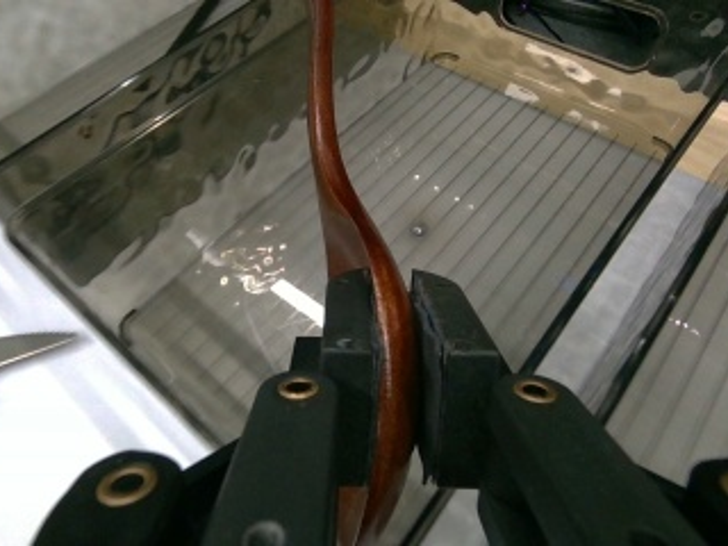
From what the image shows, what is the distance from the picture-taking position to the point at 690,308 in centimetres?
21.4

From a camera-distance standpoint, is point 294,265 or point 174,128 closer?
point 174,128

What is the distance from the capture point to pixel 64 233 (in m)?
0.168

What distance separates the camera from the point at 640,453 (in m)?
0.182

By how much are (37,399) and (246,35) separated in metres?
0.183

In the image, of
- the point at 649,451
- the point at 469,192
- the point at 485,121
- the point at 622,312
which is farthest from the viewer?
the point at 485,121

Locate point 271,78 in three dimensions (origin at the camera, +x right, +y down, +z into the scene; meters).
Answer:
(-0.040, -0.084, 0.212)

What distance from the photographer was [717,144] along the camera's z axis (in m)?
0.253

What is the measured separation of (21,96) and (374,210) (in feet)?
0.783

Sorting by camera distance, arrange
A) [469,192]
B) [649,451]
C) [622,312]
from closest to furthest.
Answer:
[649,451] < [622,312] < [469,192]

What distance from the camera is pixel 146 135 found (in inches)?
6.90

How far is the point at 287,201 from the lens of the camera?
9.91 inches

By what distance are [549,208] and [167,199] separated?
17.7 centimetres

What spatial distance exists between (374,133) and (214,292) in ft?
0.414

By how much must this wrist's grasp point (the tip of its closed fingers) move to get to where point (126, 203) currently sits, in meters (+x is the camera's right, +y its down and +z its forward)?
(-0.094, -0.033, 0.071)

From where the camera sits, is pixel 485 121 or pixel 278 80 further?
pixel 485 121

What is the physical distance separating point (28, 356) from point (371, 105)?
8.55 inches

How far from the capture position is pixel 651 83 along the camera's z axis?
249mm

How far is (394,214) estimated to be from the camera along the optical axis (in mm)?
245

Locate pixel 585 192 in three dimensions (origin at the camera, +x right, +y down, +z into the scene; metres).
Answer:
(0.110, -0.040, 0.250)

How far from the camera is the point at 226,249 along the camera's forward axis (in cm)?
23.7

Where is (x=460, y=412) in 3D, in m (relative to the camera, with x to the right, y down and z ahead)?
(0.013, 0.019, 0.070)

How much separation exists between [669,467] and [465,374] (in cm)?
15.5

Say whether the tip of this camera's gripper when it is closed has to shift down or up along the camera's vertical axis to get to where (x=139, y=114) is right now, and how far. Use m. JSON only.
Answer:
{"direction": "up", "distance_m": 0.072}

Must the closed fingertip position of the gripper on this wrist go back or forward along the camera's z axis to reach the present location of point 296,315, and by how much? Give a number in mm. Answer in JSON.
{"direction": "forward", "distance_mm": 104}

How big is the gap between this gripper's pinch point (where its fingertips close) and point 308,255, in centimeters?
12.5

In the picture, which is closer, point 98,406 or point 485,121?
point 98,406
